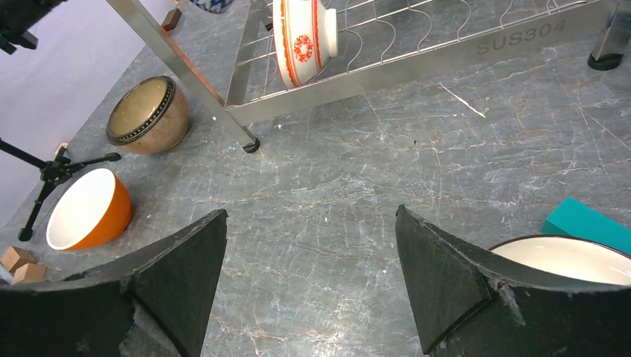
> Guess how far the point at 410,240 is from the lens. (in millimetres)
~126 mm.
> Guess how far the point at 394,297 is from the lens. (in millimetres)
~267 mm.
> Guess how far the point at 51,109 is from the lens. (in millimetres)
~696 mm.
> Guess how far the point at 455,306 is from the lens. (in millimetres)
~86 mm.
